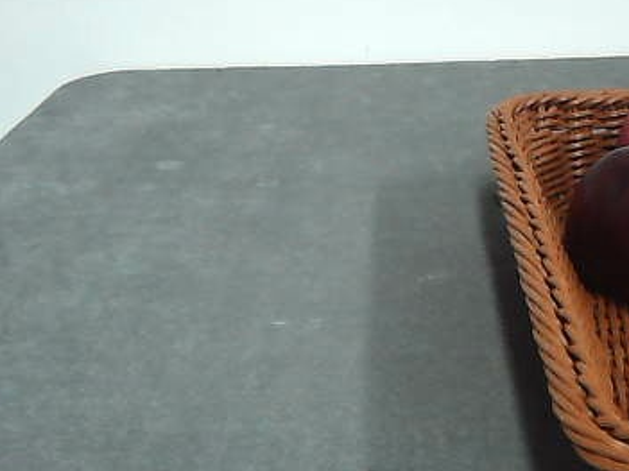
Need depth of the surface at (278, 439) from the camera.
Somewhere near 30.4 cm.
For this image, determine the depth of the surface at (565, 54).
I'd say 70.8 cm.
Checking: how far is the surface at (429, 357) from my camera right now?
That's 34.3 cm.
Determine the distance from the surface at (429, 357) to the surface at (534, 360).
4.4 cm
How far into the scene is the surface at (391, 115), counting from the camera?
Around 61.4 cm.
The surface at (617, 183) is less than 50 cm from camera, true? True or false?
True.
